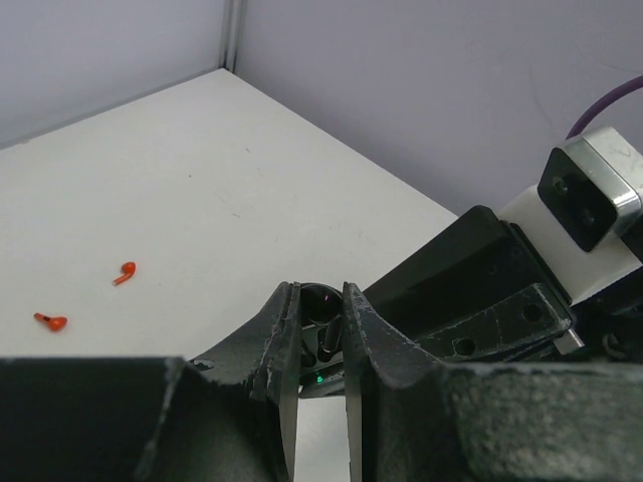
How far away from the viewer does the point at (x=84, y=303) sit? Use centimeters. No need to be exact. 42 centimeters
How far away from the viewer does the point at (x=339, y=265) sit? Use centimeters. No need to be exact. 56 centimeters
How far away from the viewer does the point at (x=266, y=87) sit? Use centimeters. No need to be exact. 82 centimeters
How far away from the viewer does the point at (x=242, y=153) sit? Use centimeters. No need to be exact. 65 centimeters
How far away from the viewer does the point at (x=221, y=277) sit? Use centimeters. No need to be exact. 49 centimeters
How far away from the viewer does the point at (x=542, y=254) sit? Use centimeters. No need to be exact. 19 centimeters
